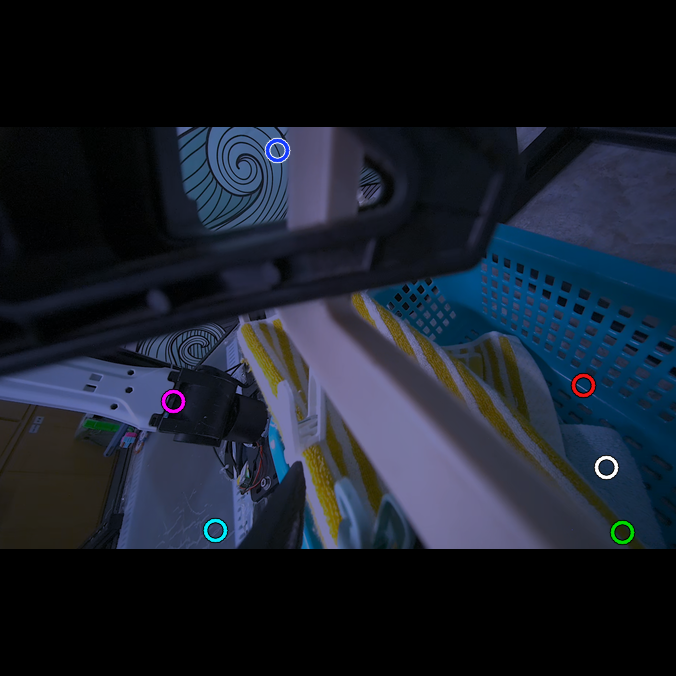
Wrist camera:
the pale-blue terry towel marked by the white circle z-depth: 15.1 centimeters
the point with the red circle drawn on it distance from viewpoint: 19.4 centimeters
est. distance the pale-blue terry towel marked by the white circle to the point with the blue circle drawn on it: 57.3 centimeters
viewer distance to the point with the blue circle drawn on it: 45.2 centimeters
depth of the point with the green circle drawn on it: 11.6 centimeters
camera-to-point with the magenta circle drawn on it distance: 29.8 centimeters
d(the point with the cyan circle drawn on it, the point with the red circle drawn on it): 49.3 centimeters
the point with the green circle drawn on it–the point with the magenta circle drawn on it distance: 38.0 centimeters
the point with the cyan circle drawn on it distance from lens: 38.6 centimeters
